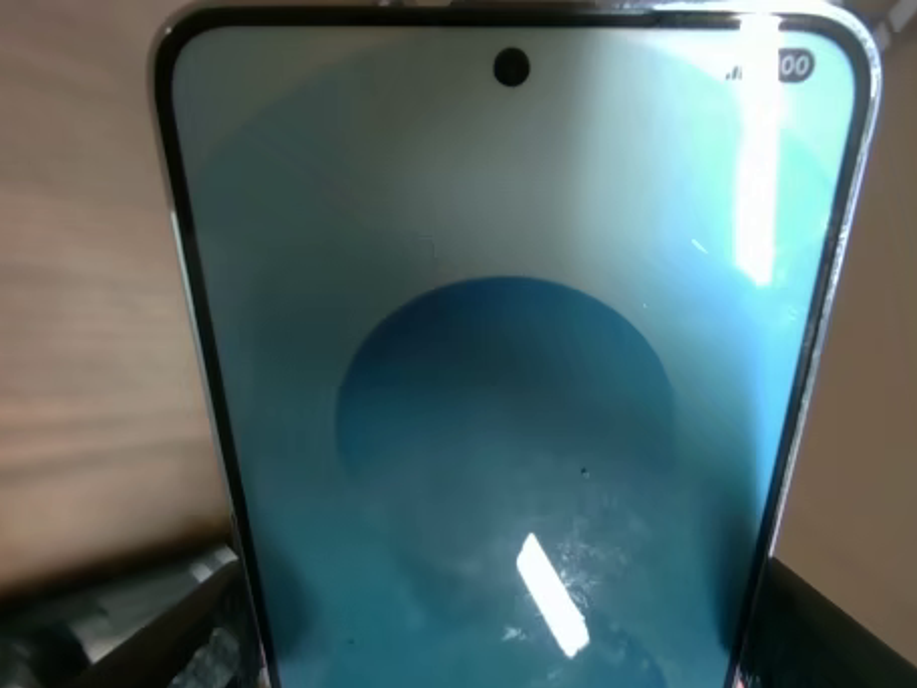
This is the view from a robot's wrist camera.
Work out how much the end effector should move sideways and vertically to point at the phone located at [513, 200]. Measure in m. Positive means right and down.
+0.002, -0.057
